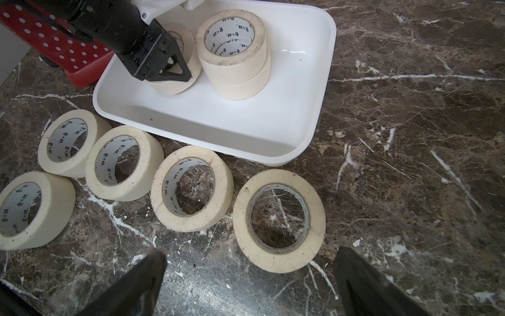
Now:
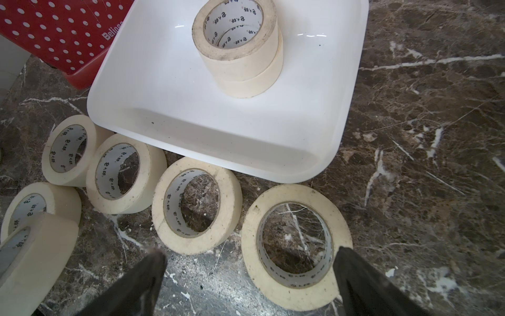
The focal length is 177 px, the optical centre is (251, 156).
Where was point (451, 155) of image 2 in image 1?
[401, 149]
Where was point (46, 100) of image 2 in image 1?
[41, 96]
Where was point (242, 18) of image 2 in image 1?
[236, 33]
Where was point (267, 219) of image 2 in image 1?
[256, 202]
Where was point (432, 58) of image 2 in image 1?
[387, 74]
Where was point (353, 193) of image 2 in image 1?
[327, 179]
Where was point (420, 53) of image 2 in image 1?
[378, 70]
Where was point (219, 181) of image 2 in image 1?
[214, 167]
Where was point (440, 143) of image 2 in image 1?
[393, 139]
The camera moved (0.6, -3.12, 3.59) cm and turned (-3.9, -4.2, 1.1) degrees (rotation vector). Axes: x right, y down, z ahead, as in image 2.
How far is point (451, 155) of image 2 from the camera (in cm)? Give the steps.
Same point in image 1: (401, 149)
Lens distortion: small
Without the rotation = (401, 149) rotated by (3.9, 4.2, -1.1) degrees = (426, 133)
Shift in x = 426 - 451 = -25 px
Pixels from centre = 426 - 251 = 175 px
Depth = (focal length · move right - pixels from centre · move ahead) / shift = (177 · 0.6 - 175 · 3.59) / (-25) = (106.2 - 628.25) / (-25) = -522.05 / (-25) = 20.9 cm
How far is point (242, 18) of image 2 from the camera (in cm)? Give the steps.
Same point in image 1: (236, 33)
Lens distortion: small, but non-square pixels can throw off triangulation
Depth ≈ 25.9 cm
